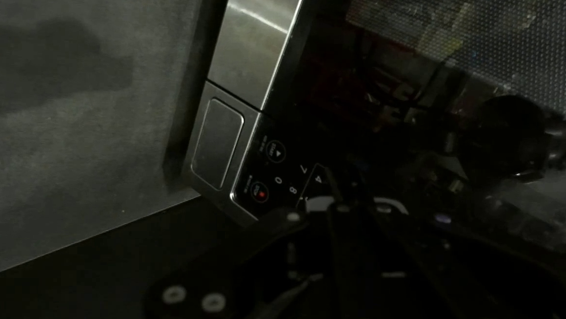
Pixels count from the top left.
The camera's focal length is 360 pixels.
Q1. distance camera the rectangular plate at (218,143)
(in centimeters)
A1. Roughly 29.7 centimeters from the viewpoint.

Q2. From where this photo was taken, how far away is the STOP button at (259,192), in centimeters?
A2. Estimated at 28.6 centimeters.

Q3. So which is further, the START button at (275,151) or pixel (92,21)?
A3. The START button at (275,151) is further.

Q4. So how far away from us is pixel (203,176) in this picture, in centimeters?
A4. 31.5 centimeters, roughly.

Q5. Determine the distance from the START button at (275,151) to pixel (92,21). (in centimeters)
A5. Straight line: 14.5 centimeters.

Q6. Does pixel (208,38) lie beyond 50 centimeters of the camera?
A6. No.

